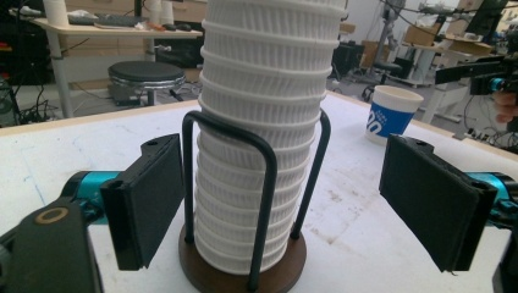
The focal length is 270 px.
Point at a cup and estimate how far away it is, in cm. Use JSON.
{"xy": [396, 101], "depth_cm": 42.8}
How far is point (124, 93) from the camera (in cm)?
206.8
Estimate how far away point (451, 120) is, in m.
2.790
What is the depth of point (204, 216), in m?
0.183
